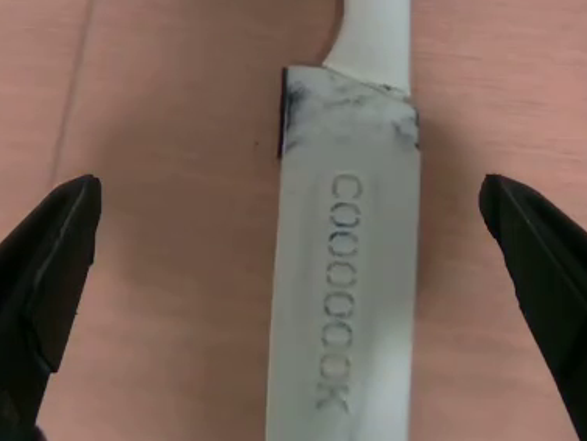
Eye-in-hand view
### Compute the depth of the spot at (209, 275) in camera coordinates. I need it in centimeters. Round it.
18 cm.

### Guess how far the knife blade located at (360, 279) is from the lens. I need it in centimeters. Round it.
16 cm.

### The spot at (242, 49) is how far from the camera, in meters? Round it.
0.20 m.

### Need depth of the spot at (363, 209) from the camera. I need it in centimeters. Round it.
17 cm.

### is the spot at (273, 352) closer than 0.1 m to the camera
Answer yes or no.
No.

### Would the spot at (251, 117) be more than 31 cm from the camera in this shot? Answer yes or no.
No.

